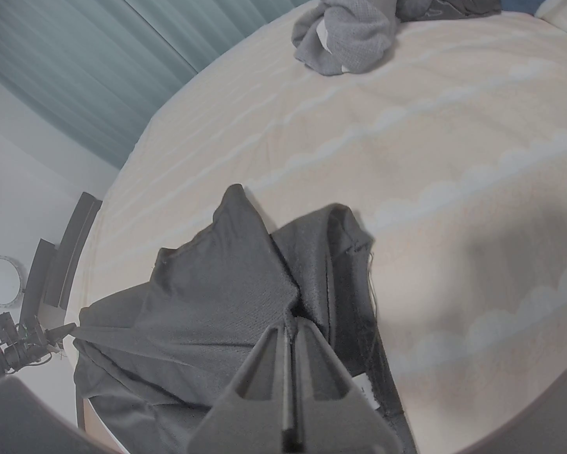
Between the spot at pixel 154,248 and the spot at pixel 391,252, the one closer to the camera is the spot at pixel 391,252.
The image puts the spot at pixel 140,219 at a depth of 33.3 centimeters.
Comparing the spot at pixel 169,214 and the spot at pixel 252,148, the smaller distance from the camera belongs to the spot at pixel 252,148.
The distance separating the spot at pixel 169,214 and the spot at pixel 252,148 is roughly 15.5 centimeters.
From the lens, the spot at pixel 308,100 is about 19.9 centimeters away.
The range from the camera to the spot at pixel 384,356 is 8.4 centimeters.
